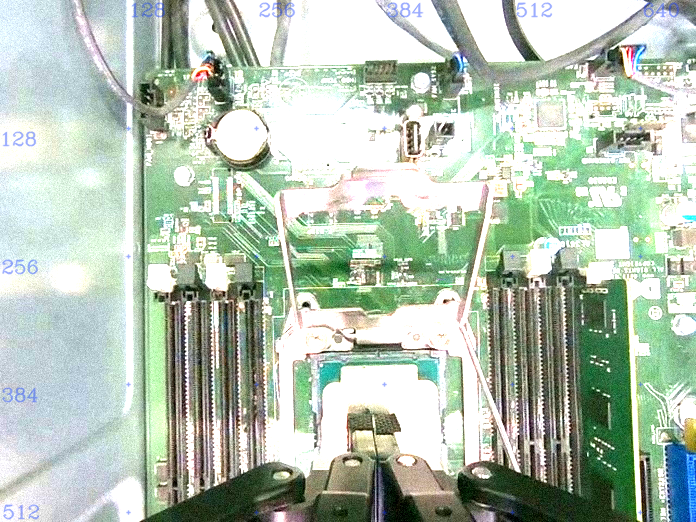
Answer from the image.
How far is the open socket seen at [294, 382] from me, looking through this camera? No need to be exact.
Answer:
Approximately 17 centimetres
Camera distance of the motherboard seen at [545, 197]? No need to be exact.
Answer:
Approximately 17 centimetres
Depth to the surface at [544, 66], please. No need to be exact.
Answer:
Approximately 16 centimetres
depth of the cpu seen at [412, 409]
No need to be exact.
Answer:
Approximately 16 centimetres
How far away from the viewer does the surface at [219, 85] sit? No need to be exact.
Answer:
Approximately 16 centimetres
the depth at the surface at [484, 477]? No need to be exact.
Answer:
Approximately 10 centimetres
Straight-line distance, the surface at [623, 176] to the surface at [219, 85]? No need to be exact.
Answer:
Approximately 16 centimetres
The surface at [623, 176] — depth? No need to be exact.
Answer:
Approximately 17 centimetres
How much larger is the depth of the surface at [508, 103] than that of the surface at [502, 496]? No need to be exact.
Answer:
Approximately 8 centimetres
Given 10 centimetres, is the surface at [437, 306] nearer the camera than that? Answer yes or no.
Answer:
No
